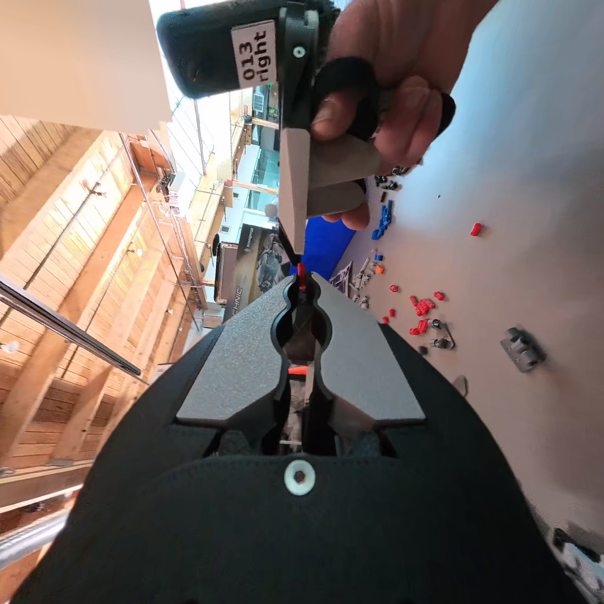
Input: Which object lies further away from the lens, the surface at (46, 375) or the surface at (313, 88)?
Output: the surface at (46, 375)
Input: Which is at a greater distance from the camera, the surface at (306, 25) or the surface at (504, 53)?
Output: the surface at (504, 53)
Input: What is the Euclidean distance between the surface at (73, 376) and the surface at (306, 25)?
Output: 5.0m
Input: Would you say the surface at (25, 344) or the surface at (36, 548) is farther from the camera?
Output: the surface at (25, 344)
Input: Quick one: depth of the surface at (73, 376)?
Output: 3.7m
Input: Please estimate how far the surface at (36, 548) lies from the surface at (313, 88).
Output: 4.2m
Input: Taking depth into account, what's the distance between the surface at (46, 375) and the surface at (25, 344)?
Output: 0.4m
